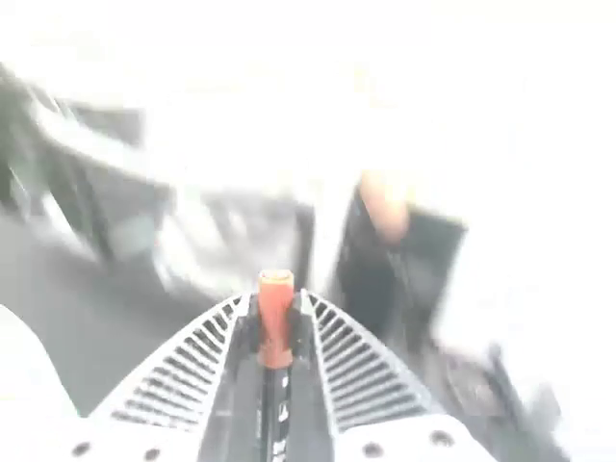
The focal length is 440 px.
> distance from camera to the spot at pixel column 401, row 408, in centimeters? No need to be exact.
9 centimeters.
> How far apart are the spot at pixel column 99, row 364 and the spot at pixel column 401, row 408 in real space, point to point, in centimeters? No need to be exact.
47 centimeters.
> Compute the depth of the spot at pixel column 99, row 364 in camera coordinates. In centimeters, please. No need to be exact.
48 centimeters.
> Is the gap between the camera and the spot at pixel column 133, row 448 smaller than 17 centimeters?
Yes.
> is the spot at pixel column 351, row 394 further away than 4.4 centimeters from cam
Yes.
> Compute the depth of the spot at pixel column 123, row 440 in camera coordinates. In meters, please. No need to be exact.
0.07 meters.
